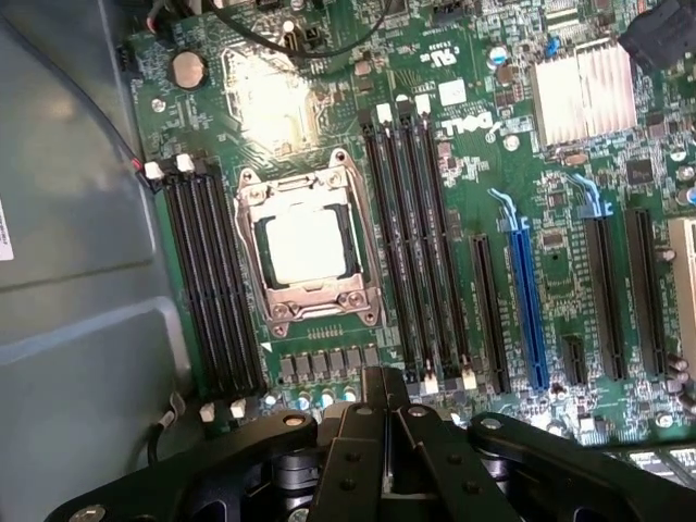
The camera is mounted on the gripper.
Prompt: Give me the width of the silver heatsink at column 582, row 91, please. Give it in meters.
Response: 0.047

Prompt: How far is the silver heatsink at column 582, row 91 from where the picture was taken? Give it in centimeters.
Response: 21.4

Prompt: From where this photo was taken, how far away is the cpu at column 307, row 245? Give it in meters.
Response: 0.246

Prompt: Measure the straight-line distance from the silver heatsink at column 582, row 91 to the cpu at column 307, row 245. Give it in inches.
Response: 6.5

